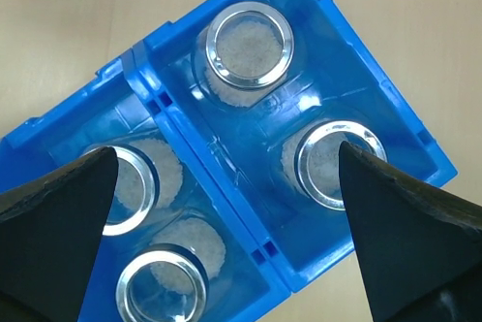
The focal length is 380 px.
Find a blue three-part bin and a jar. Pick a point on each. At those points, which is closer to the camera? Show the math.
Blue three-part bin: at (230, 136), depth ≈ 39.3 cm
Jar: at (245, 48), depth ≈ 29.2 cm
Comparison: 29.2 < 39.3
Closer: jar
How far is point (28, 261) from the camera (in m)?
0.092
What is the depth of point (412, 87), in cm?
39.9
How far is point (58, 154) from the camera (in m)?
0.389
